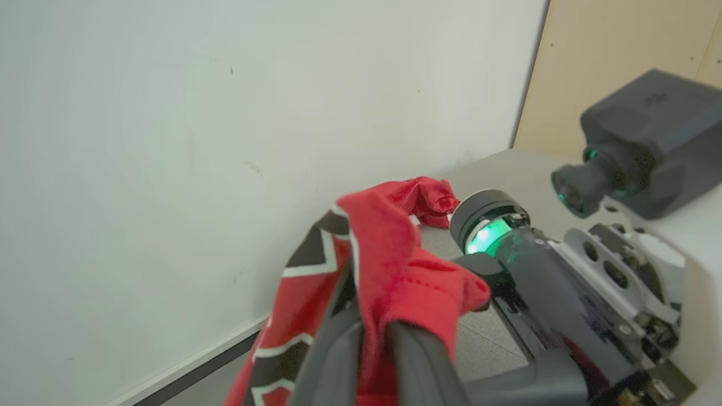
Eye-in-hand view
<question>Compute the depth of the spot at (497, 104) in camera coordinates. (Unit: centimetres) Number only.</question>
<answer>133.7</answer>
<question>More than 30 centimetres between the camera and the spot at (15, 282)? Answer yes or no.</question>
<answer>Yes.</answer>
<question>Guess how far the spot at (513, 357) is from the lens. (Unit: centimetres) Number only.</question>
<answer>42.0</answer>
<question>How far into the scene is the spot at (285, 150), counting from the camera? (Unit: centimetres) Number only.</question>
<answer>71.4</answer>
